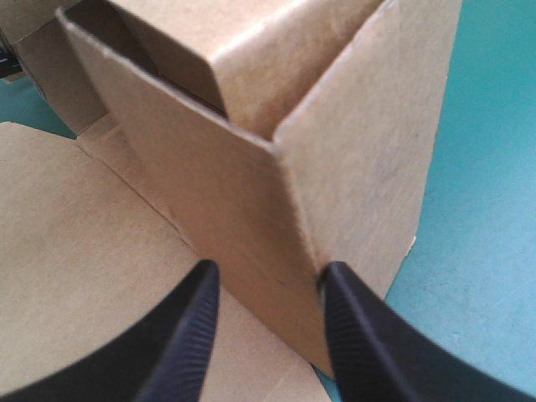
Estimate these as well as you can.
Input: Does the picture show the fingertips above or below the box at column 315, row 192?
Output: Below.
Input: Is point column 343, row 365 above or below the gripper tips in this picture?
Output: Below.
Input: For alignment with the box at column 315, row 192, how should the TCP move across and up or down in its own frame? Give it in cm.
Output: 1.0 centimeters right / 3.6 centimeters up.
